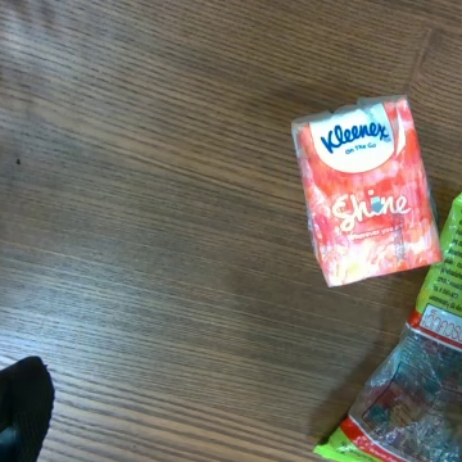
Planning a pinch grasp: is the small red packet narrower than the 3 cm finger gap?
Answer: No
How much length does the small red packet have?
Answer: 7.4 cm
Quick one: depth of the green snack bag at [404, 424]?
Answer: 21.5 cm
